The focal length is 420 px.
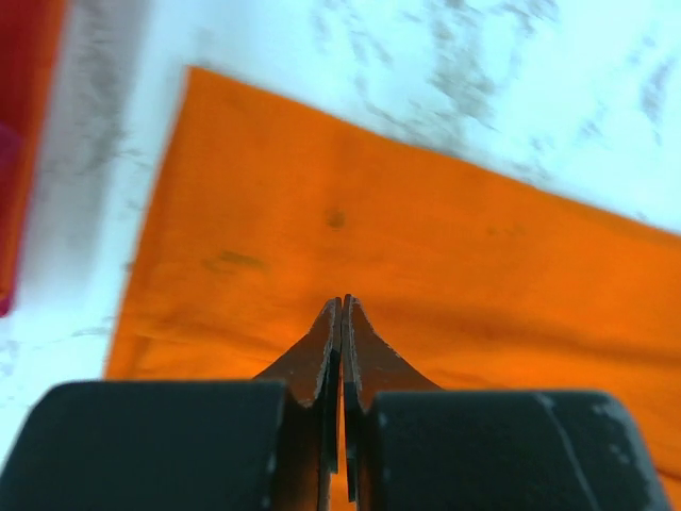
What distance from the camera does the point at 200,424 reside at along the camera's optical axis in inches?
1.26

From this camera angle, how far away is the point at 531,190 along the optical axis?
20.9cm

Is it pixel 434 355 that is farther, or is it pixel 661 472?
pixel 661 472

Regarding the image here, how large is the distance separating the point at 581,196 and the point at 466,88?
0.082 metres

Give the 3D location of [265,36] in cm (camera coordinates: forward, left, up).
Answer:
(18.1, 3.6, 9.6)

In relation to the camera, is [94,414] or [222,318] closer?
[94,414]

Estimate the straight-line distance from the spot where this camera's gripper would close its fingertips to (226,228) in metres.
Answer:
0.077

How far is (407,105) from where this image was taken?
0.194 m

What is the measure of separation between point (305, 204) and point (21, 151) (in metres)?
0.115

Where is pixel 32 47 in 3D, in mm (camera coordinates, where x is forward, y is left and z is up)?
(155, 118, 79)

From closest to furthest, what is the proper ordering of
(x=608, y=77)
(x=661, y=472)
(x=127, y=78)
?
1. (x=127, y=78)
2. (x=608, y=77)
3. (x=661, y=472)

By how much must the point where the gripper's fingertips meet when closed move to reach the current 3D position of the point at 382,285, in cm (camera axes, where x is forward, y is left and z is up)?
(5.9, -2.0, 0.4)

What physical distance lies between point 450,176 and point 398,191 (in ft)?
0.088

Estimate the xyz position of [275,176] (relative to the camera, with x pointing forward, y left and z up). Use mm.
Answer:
(192, 33, 37)

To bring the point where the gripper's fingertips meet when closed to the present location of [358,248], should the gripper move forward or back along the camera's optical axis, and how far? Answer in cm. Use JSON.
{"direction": "forward", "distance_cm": 5.4}

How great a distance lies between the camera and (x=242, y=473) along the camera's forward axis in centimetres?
3.0

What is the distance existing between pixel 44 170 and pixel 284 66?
0.116 meters

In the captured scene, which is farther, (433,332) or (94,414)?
(433,332)

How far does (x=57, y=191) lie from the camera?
7.24 inches

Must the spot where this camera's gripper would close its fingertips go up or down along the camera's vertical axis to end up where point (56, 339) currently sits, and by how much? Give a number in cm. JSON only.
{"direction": "down", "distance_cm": 2.1}

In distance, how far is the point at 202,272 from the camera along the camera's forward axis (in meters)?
0.197

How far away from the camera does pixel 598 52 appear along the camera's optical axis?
19.9 centimetres

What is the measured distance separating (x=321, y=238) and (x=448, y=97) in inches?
3.52

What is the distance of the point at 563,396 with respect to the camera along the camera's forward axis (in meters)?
0.033

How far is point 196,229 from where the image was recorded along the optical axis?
19.3 centimetres

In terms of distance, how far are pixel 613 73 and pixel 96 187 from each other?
0.250m

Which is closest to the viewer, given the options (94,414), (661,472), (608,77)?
(94,414)
